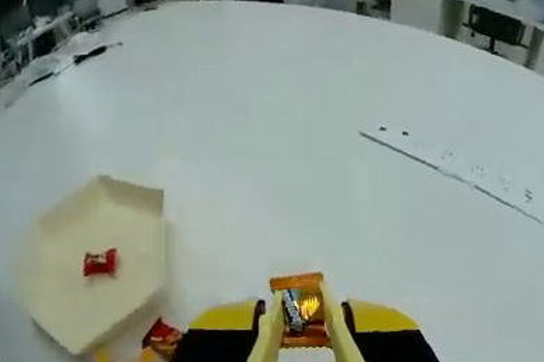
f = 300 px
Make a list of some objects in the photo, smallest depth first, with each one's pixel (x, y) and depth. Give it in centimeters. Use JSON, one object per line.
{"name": "beige hexagonal tray", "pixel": [79, 312], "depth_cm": 21.0}
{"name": "red candy bar", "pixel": [105, 263], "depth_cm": 24.2}
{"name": "white ruler strip", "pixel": [473, 172], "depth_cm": 35.1}

